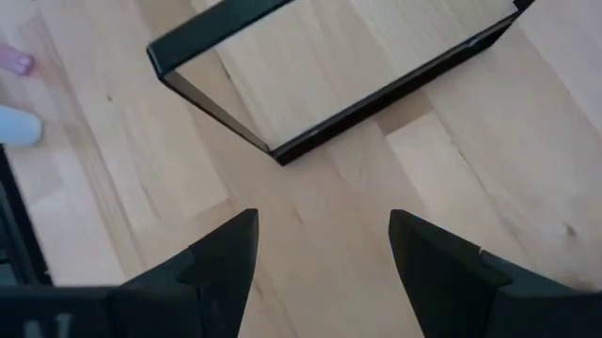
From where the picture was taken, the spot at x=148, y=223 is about 27.6cm away.
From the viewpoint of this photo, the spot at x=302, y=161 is 25.9cm away.
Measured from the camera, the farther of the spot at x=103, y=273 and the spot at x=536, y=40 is the spot at x=103, y=273.
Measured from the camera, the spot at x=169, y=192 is 27.6cm away.
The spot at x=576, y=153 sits 22.9cm from the camera.
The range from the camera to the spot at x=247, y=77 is 22.6cm.
